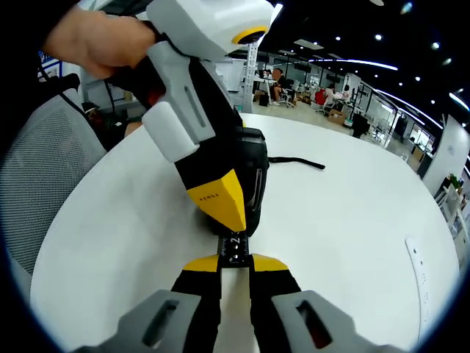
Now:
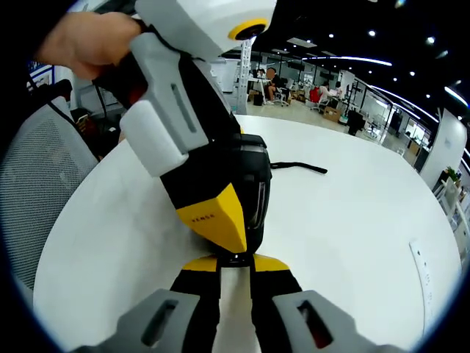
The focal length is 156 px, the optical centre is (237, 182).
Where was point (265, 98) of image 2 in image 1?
[271, 98]
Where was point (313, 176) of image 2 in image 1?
[312, 171]
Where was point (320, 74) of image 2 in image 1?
[326, 77]
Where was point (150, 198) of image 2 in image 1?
[154, 190]
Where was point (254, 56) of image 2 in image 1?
[261, 57]
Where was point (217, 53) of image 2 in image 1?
[223, 54]
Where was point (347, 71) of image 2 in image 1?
[353, 74]
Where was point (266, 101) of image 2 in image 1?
[271, 101]
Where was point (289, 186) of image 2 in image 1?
[288, 180]
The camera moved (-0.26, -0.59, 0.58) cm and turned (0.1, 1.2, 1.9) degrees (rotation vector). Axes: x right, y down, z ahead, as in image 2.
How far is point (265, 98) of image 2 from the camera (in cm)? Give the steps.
Match in image 1: (271, 98)
Lens distortion: too large to triangulate
Depth by eye ≈ 382.9 cm
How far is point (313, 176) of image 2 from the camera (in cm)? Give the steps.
Match in image 1: (312, 171)
Lens distortion: too large to triangulate
Depth by eye ≈ 22.7 cm
